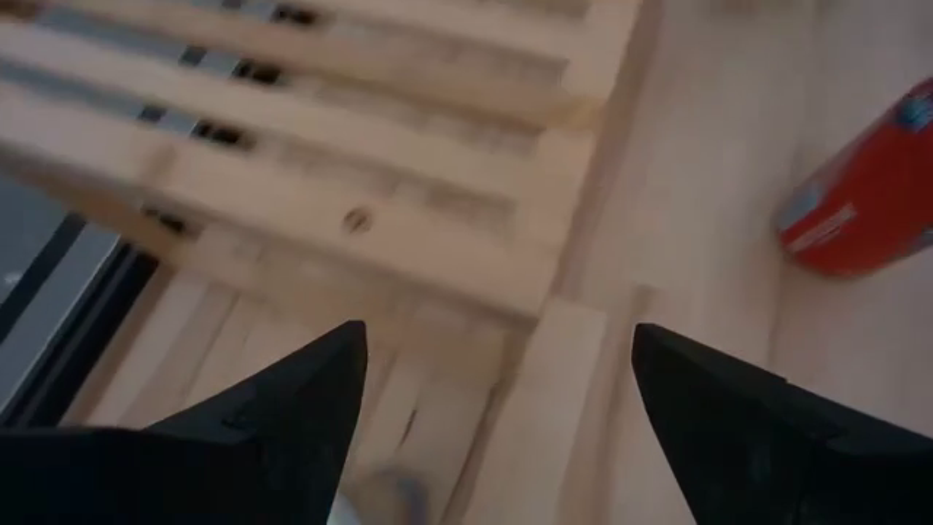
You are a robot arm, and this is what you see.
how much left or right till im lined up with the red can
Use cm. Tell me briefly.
18.9 centimeters right, roughly.
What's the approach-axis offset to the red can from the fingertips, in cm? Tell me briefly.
Still 14.0 centimeters.
